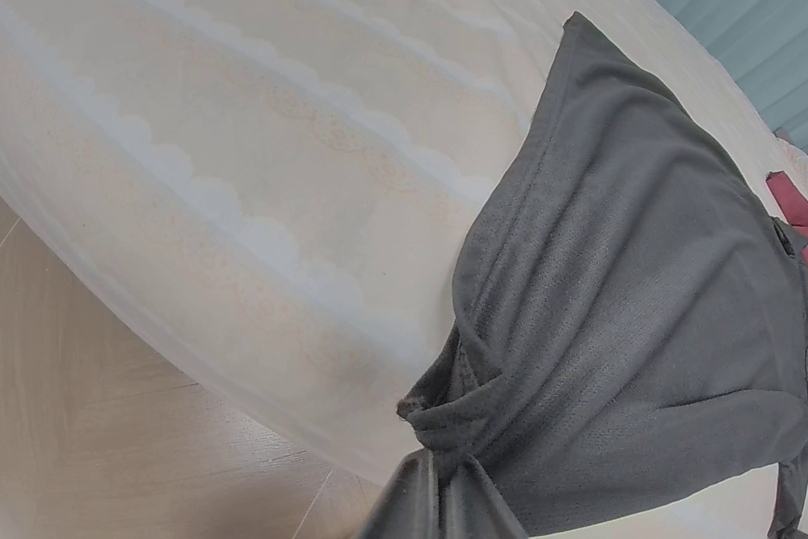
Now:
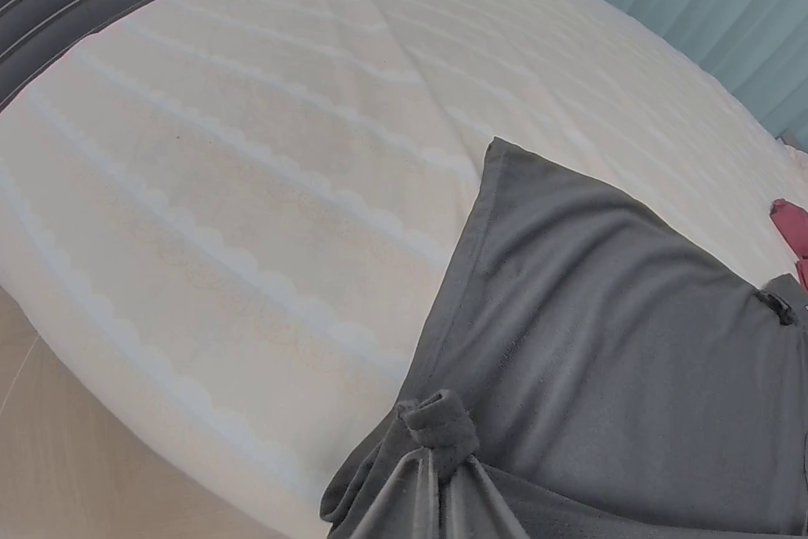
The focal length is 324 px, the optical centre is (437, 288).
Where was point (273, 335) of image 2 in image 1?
[284, 109]
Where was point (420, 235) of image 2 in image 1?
[455, 65]
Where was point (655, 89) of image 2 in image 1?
[667, 46]
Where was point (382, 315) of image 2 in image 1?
[415, 114]
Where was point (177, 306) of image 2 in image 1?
[174, 79]
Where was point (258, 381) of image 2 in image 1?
[257, 150]
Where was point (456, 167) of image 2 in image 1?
[494, 27]
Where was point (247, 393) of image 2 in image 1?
[240, 162]
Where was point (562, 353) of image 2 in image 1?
[603, 197]
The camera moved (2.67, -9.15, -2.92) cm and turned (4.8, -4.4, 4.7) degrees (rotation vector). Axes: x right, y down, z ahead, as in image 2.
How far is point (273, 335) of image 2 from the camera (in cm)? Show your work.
In image 1: (284, 109)
Lens distortion: too large to triangulate
Depth by eye: about 17.0 cm
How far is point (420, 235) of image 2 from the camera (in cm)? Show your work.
In image 1: (455, 65)
Lens distortion: too large to triangulate
Depth by eye: about 22.1 cm
